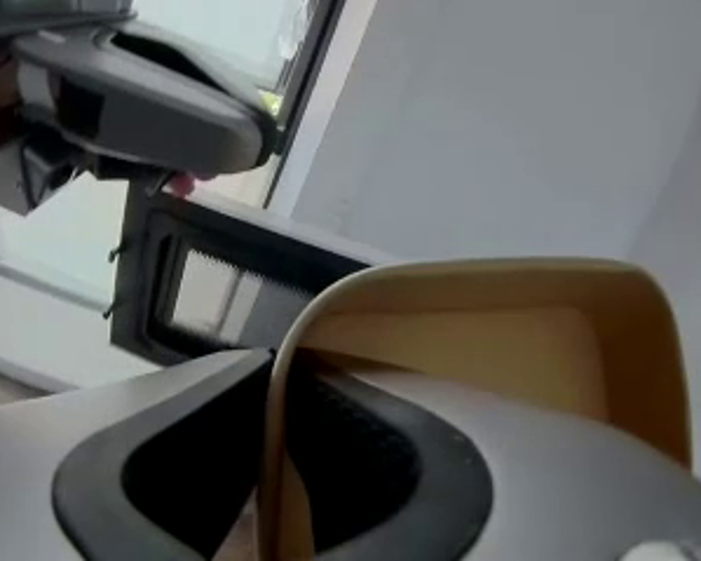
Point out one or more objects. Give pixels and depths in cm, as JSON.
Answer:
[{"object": "tan food container", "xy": [512, 348], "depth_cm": 14.7}, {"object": "microwave", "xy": [195, 278], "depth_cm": 34.3}]

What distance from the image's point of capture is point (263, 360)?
0.103m

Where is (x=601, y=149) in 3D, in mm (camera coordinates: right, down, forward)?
(609, -269, 741)

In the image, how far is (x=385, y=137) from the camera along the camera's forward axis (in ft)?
1.999

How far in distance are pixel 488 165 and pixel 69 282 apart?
135.4cm

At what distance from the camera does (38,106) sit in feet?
0.305

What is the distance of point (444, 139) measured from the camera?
63.7cm

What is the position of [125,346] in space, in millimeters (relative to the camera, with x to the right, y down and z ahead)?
(-263, 92, 381)

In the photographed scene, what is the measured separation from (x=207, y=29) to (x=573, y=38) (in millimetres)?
971

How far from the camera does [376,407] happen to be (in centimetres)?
8.7

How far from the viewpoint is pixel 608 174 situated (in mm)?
795

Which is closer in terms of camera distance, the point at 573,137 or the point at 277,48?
the point at 573,137

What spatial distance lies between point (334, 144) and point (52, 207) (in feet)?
3.188

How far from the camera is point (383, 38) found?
491 mm

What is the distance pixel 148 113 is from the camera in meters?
0.094

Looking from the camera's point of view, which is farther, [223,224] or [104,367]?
[104,367]

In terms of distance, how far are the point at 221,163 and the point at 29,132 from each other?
9.6 centimetres

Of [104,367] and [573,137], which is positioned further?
[104,367]
